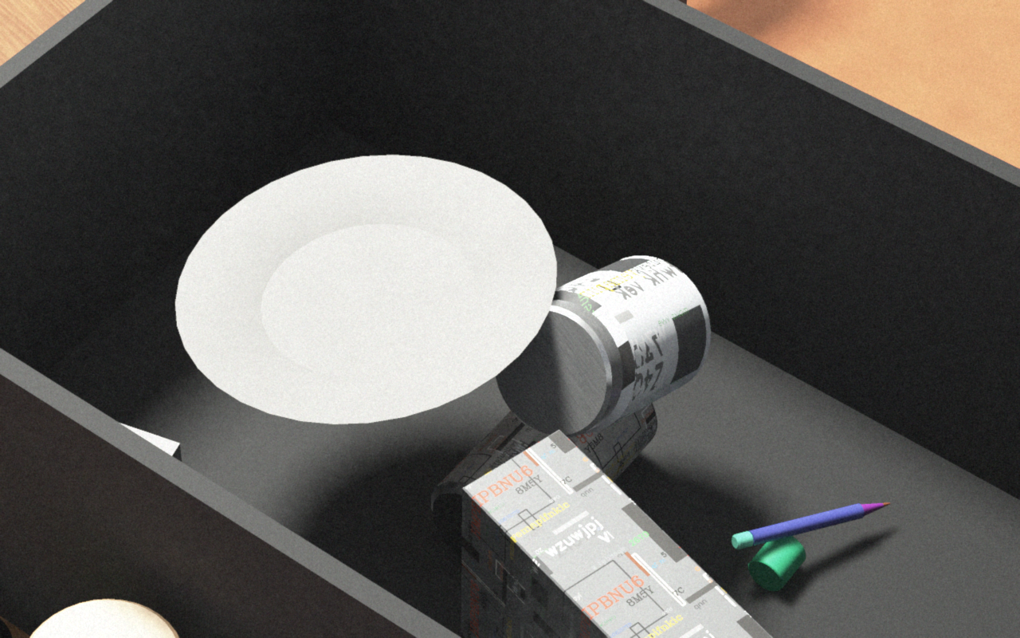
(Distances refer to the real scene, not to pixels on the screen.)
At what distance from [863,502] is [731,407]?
9.5 cm

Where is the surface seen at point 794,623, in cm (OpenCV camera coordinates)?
(14.8, 15.9, 138.8)

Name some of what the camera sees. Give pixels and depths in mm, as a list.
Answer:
- plate (366, 289): 1340 mm
- cylinder (777, 563): 1387 mm

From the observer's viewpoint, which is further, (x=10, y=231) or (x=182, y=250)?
(x=182, y=250)

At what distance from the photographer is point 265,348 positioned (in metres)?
1.314

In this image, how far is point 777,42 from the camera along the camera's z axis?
116.43 inches

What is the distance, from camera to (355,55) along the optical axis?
1.571m

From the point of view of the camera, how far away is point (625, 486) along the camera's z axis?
1.446 meters

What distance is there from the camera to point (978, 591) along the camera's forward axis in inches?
55.25

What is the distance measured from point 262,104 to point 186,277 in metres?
0.235

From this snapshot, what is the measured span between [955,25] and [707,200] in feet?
5.249

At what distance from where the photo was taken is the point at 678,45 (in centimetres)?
138.9

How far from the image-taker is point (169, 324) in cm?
151.8

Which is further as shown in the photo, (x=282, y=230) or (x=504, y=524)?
(x=282, y=230)

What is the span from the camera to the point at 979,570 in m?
1.413

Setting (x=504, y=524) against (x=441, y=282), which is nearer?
(x=504, y=524)

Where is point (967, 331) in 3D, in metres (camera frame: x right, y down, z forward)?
(0.239, 0.006, 1.387)

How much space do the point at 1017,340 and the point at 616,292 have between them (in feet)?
0.699
